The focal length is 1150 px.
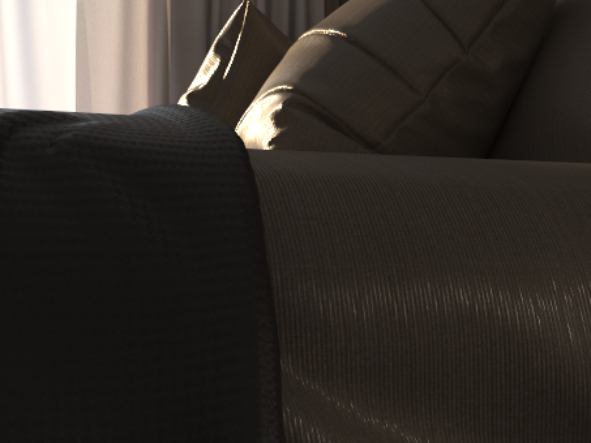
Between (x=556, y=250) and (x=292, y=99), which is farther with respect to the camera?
(x=292, y=99)

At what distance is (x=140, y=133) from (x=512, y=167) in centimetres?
33

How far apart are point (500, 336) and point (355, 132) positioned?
746 millimetres

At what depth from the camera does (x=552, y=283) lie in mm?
810

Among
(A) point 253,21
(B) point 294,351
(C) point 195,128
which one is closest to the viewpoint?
(B) point 294,351

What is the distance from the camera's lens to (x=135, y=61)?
4202mm

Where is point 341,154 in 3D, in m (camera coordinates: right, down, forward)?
(0.04, -0.06, 0.95)

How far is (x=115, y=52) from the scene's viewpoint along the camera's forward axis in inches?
167

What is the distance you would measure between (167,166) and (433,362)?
221 millimetres

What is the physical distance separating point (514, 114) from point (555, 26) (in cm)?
14

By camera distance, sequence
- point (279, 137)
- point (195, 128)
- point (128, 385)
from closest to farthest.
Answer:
point (128, 385), point (195, 128), point (279, 137)

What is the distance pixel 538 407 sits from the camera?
80cm

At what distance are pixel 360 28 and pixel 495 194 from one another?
76 centimetres

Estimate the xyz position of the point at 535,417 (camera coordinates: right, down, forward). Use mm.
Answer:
(167, 137, 798)

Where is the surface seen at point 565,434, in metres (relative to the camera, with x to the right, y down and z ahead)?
(0.19, 0.15, 0.80)

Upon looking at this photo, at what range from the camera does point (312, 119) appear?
150cm

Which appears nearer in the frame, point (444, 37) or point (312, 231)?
point (312, 231)

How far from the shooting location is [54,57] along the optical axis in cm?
414

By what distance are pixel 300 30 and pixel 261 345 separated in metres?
3.94

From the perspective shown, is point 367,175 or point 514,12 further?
point 514,12

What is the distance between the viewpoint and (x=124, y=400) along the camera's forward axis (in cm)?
67

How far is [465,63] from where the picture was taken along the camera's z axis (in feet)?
4.97

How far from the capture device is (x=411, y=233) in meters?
0.80
